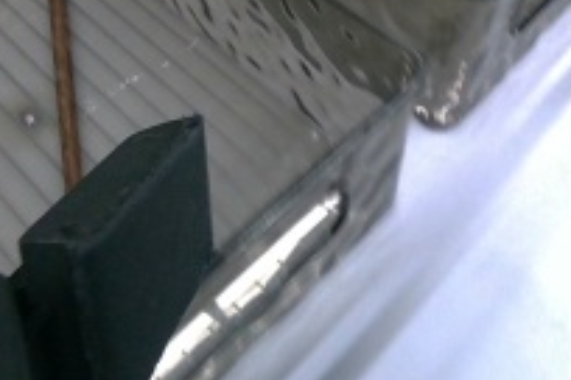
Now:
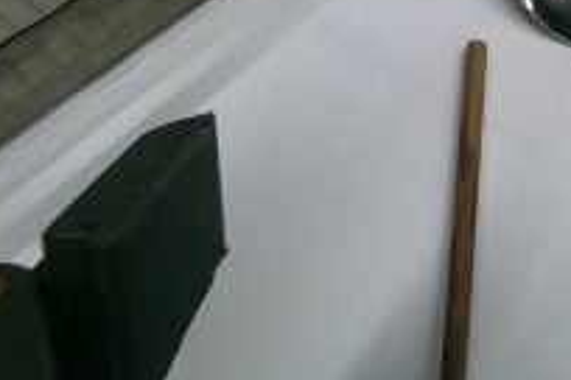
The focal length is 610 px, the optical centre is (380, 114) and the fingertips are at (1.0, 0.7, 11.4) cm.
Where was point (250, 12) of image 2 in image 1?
[412, 243]
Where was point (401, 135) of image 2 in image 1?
out of view
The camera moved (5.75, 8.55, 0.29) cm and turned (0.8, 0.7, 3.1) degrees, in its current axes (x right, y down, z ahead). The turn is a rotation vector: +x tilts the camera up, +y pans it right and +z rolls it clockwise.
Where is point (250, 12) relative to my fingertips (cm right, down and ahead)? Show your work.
Match in image 1: (412, 243)
Lens distortion: small
With the camera's turn undone = (412, 243) rotated by (-0.8, -0.7, -3.1) degrees = (412, 250)
Parallax in y = 250 − 12 = 238 px
Pixels from centre = 250 − 114 = 136 px
Depth = (focal length × move down − pixels from centre × move ahead) / parallax = (610 × 8.55 − 136 × 0.29) / 238 = (5215.5 − 39.44) / 238 = 5176.06 / 238 = 21.7 cm
Right of the camera = (x − centre x) × depth / focal length = (250 − 380) × 21.7 / 610 = -4.6 cm
Down from the camera = (y − centre y) × depth / focal length = (12 − 114) × 21.7 / 610 = -3.6 cm
Offset = (right, down, depth) − fingertips = (-4.6, -3.6, 21.7) − (1.0, 0.7, 11.4) = (-5.6, -4.3, 10.3) cm
Is that point where the fingertips would close? no
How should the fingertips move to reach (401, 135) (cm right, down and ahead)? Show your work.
Match in image 1: out of view, so can't triangulate
Estimated depth ≈ 18.9 cm
Right of the camera = (x − centre x) × depth / focal length = (401 − 380) × 18.9 / 610 = 0.7 cm
Down from the camera = (y − centre y) × depth / focal length = (135 − 114) × 18.9 / 610 = 0.7 cm
Offset = (right, down, depth) − fingertips = (0.7, 0.7, 18.9) − (1.0, 0.7, 11.4) = (-0.3, 0.0, 7.5) cm
Is that point where the fingertips would close? no
